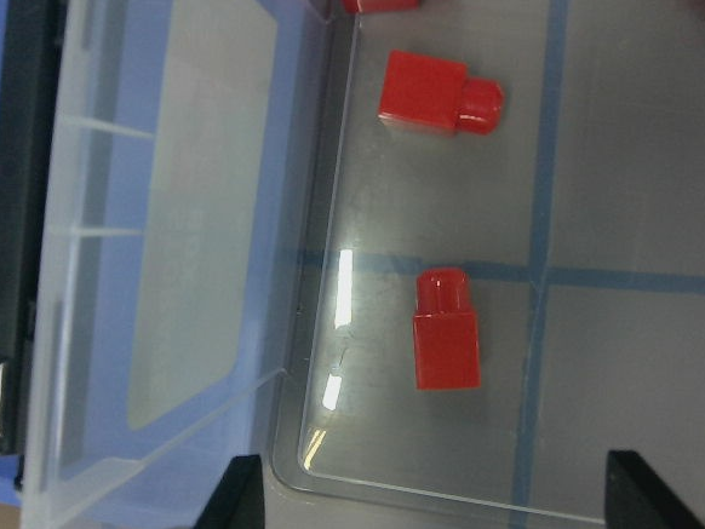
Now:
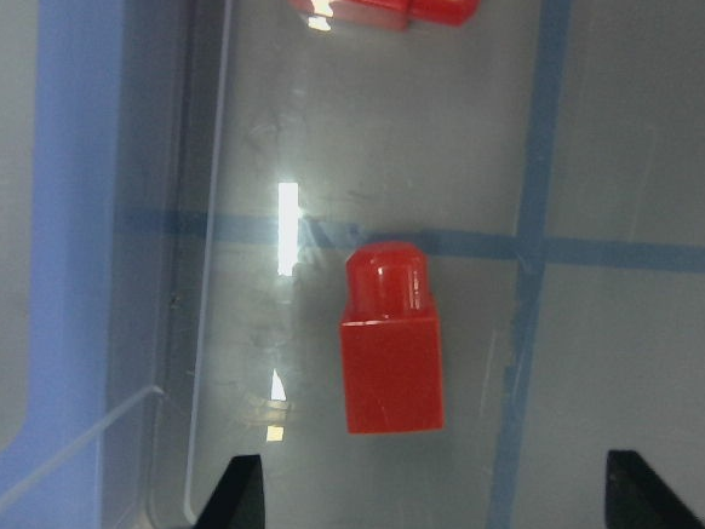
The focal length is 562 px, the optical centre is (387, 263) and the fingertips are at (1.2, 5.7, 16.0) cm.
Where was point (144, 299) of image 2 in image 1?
[284, 306]
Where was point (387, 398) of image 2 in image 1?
[442, 365]
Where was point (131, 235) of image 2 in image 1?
[282, 261]
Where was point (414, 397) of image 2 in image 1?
[460, 365]
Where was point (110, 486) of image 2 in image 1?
[255, 431]
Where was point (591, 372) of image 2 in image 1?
[585, 359]
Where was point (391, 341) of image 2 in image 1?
[445, 328]
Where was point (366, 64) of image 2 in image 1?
[428, 157]
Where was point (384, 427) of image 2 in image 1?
[441, 385]
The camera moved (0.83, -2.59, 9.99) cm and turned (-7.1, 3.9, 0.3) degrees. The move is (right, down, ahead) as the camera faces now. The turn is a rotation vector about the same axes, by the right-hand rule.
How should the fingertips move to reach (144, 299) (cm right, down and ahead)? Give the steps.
In image 1: (284, 306)
Lens distortion: small
With the camera's turn undone = (284, 306) rotated by (7.1, -3.9, -0.3) degrees = (244, 237)
Disparity in x = 244 - 144 = 100 px
Pixels from centre = 244 - 387 = -143 px
Depth = (focal length × move right - pixels from centre × move ahead) / disparity = (562 × 0.83 - (-143) × 9.99) / 100 = (466.46 - (-1428.57)) / 100 = 1895.03 / 100 = 19.0 cm
Right of the camera = (x - centre x) × depth / focal length = (144 - 387) × 19.0 / 562 = -8.2 cm
Down from the camera = (y - centre y) × depth / focal length = (299 - 263) × 19.0 / 562 = 1.2 cm
Offset = (right, down, depth) - fingertips = (-8.2, 1.2, 19.0) - (1.2, 5.7, 16.0) = (-9.4, -4.5, 3.0) cm
Between the fingers? no
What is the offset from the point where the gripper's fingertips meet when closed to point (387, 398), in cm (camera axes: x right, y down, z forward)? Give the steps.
In image 1: (442, 365)
Lens distortion: small
With the camera's turn undone = (442, 365) rotated by (7.1, -3.9, -0.3) degrees = (403, 294)
Disparity in y = 294 - 398 = -104 px
Pixels from centre = 294 - 263 = 31 px
Depth = (focal length × move down - pixels from centre × move ahead) / disparity = (562 × (-2.59) - 31 × 9.99) / (-104) = (-1455.58 - 309.69) / (-104) = -1765.27 / (-104) = 17.0 cm
Right of the camera = (x - centre x) × depth / focal length = (387 - 387) × 17.0 / 562 = 0.0 cm
Down from the camera = (y - centre y) × depth / focal length = (398 - 263) × 17.0 / 562 = 4.1 cm
Offset = (right, down, depth) - fingertips = (0.0, 4.1, 17.0) - (1.2, 5.7, 16.0) = (-1.2, -1.6, 1.0) cm
Between the fingers? maybe
